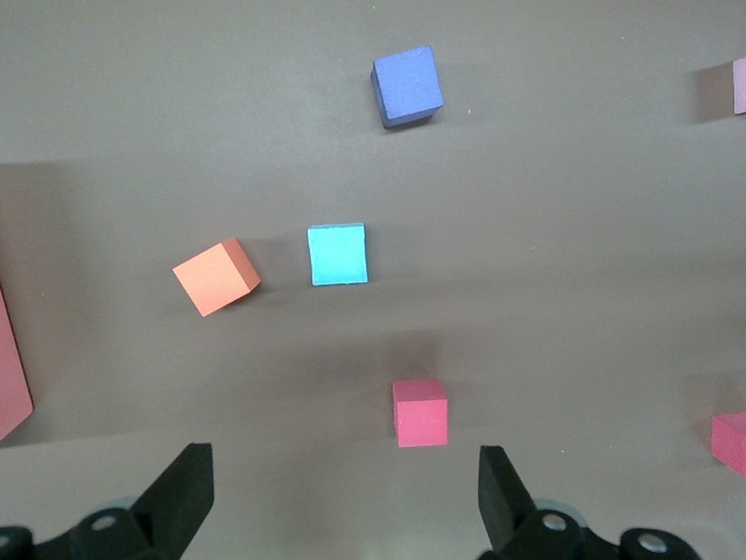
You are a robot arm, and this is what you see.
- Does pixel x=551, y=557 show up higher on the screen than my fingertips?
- no
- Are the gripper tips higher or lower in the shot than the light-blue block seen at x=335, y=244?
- lower
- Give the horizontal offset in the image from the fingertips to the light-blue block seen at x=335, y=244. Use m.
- 0.034 meters to the left
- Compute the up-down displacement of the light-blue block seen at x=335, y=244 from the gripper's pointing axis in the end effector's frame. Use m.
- 0.077 meters up
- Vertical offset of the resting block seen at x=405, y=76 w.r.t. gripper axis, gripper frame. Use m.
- 0.243 meters up
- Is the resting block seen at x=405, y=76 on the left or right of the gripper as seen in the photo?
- right
